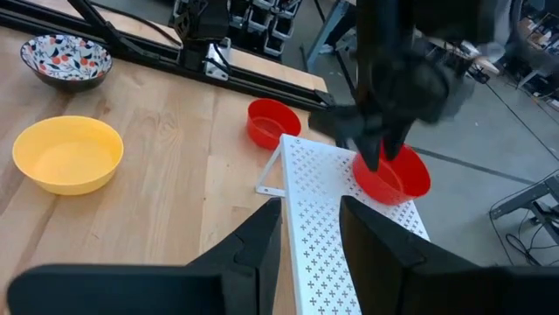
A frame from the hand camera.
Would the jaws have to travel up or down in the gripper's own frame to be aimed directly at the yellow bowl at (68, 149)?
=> To aim directly at the yellow bowl at (68, 149), the end effector must shift, in its own frame, down.
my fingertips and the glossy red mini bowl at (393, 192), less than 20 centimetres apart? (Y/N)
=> N
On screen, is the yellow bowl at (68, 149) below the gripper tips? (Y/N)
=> N.
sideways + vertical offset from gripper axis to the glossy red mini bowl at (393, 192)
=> Move 140 millimetres to the right and 119 millimetres down.
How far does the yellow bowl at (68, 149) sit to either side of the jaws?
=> Close to 321 millimetres to the left.
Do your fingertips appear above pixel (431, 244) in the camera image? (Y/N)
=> Y.
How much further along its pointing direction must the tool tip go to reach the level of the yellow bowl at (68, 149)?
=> The yellow bowl at (68, 149): 292 millimetres.
